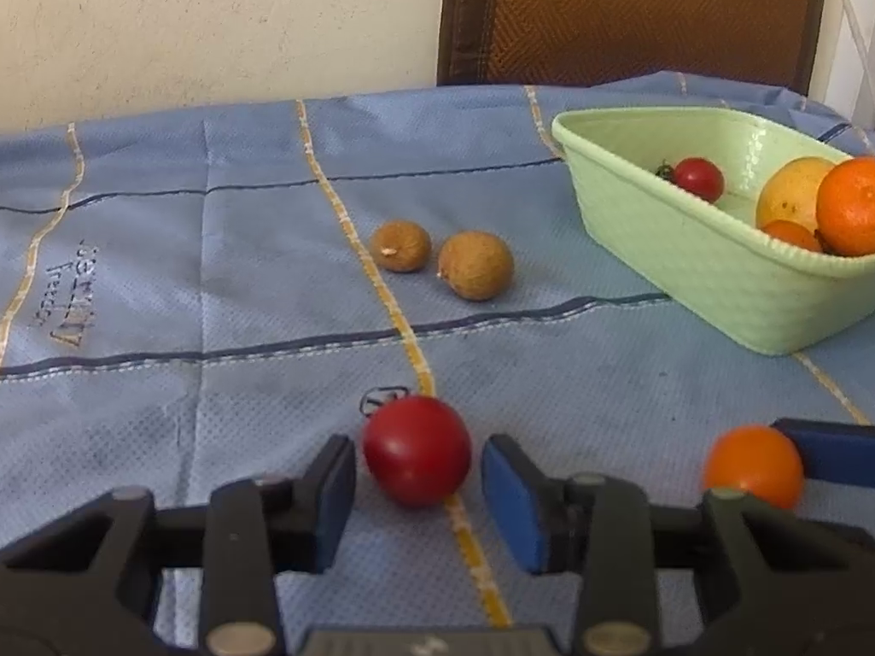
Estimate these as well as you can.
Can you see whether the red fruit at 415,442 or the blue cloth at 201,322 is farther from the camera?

Probably the blue cloth.

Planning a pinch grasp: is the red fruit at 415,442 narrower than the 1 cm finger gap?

No

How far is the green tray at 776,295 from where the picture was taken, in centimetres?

Depth: 20.6 cm.

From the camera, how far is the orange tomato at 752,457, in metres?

About 0.152 m from the camera.

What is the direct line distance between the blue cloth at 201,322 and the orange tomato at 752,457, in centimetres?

I get 19.2 cm.

